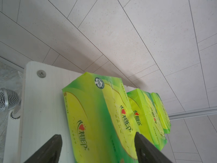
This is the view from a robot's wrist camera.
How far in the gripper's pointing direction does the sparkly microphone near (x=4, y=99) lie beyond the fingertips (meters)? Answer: 0.104
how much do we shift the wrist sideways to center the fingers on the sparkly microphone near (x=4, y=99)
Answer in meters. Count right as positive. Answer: -0.211
